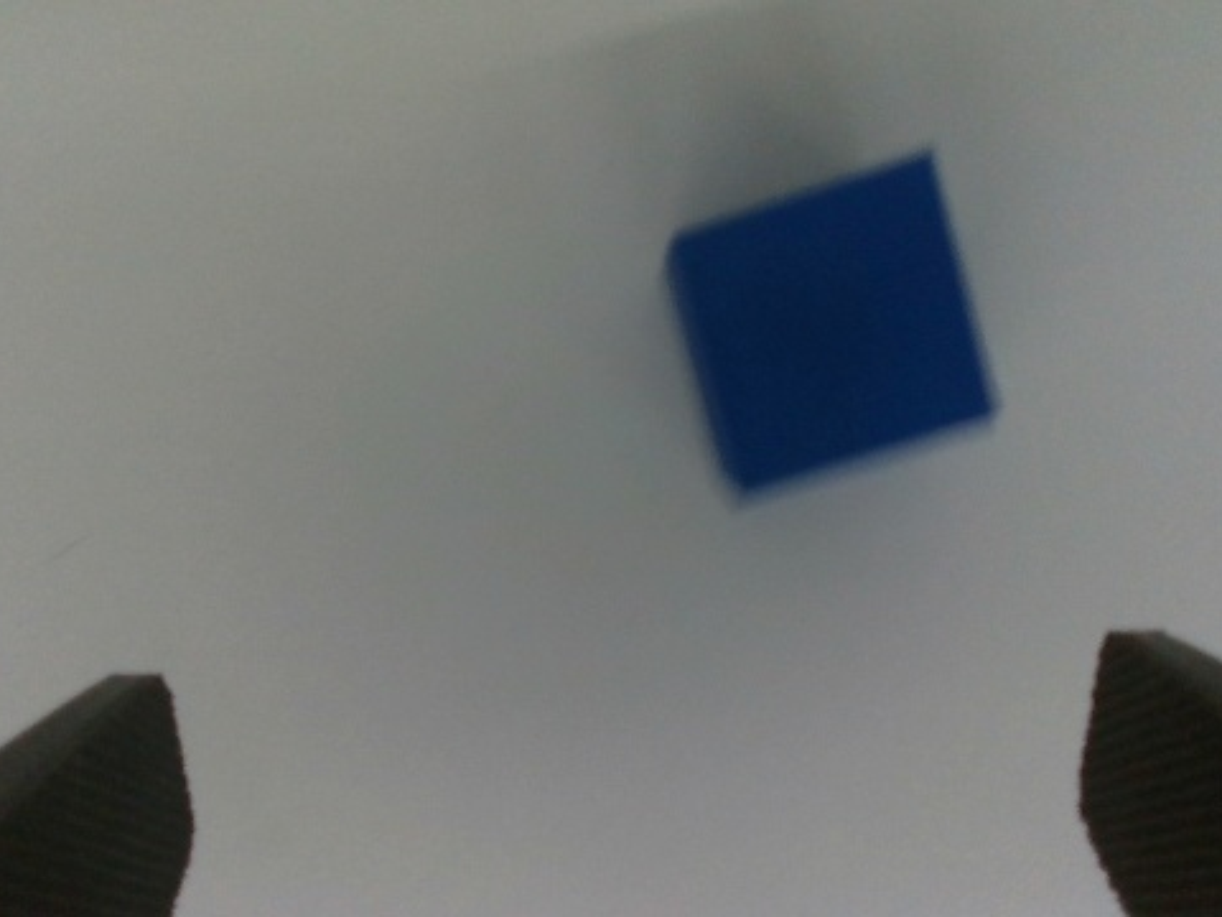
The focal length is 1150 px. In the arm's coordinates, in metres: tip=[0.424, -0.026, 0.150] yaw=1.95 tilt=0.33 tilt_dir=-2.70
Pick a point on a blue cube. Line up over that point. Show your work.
Blue cube: at (818, 278)
Where the gripper would land: (624, 552)
Offset right in the image ≈ 0.037 m
Offset up in the image ≈ 0.056 m
Image right, in the arm's axes = (cos(yaw), sin(yaw)) = (cos(1.95), sin(1.95)) = (-0.370, 0.929)
Image up, in the arm's axes = (-sin(yaw), cos(yaw)) = (-0.929, -0.370)
Move = offset right * image right + offset up * image up = 0.037 * (-0.370, 0.929) + 0.056 * (-0.929, -0.370) = (-0.066, 0.014) m
New position = tip + move = (0.424, -0.026) + (-0.066, 0.014) = (0.358, -0.012) m
Distance to move = sqrt((-0.066)^2 + 0.014^2) = 0.067 m
Lined up already (within 0.02 m)? 0.067 >= 0.02, so no
